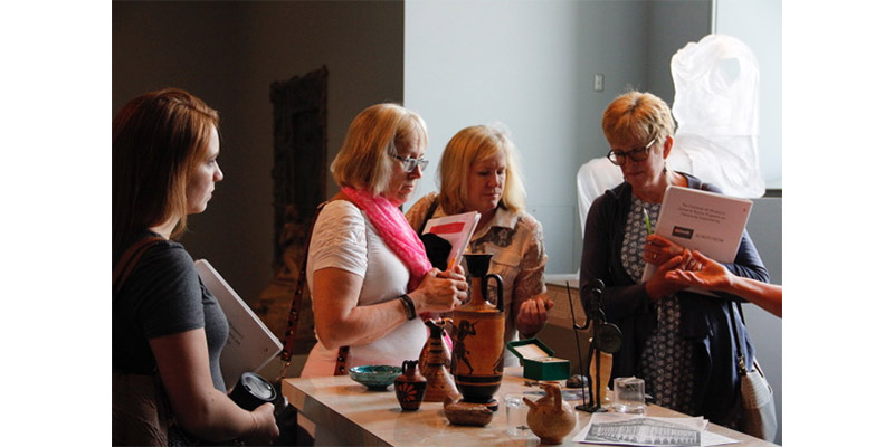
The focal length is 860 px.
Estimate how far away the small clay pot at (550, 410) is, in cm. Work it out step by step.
Endpoints: (541, 385), (569, 434)
Actual size ≈ 11.7 cm
Apparent size = √((569 - 541)² + (434 - 385)²) = 56 px
Depth = focal length × actual size / apparent size = 860 × 11.7 / 56 = 179.7 cm
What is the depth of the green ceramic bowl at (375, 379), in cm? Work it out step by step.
Endpoints: (348, 373), (401, 373)
Actual size ≈ 14.0 cm
Apparent size = 401 - 348 = 53 px
Depth = focal length × actual size / apparent size = 860 × 14.0 / 53 = 227.2 cm
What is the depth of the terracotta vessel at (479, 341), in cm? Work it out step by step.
Endpoints: (481, 254), (477, 404)
Actual size ≈ 35.3 cm
Apparent size = √((481 - 477)² + (404 - 254)²) = 150 px
Depth = focal length × actual size / apparent size = 860 × 35.3 / 150 = 202.4 cm
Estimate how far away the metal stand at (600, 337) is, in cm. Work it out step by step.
Endpoints: (597, 279), (600, 412)
Actual size ≈ 32.3 cm
Apparent size = √((600 - 597)² + (412 - 279)²) = 133 px
Depth = focal length × actual size / apparent size = 860 × 32.3 / 133 = 208.9 cm
